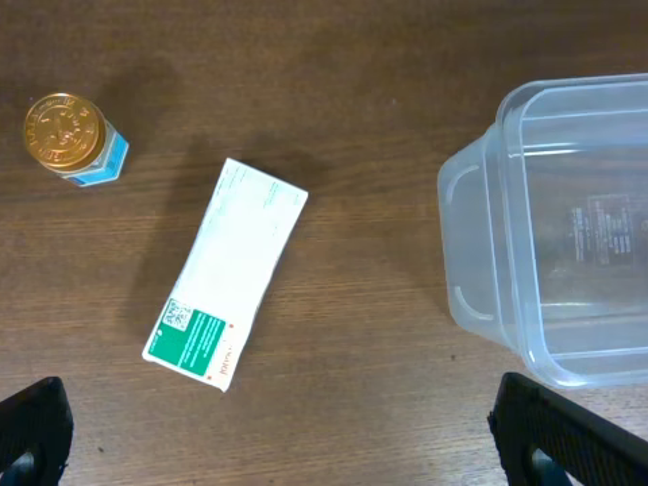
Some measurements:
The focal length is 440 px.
the point at <594, 339> distance from viewpoint (cm) ... 30
the point at <269, 396> distance from viewpoint (cm) ... 27
the point at <303, 267> distance from viewpoint (cm) ... 28
the point at <405, 130> distance from viewpoint (cm) ... 29
the point at <596, 42> distance from viewpoint (cm) ... 32
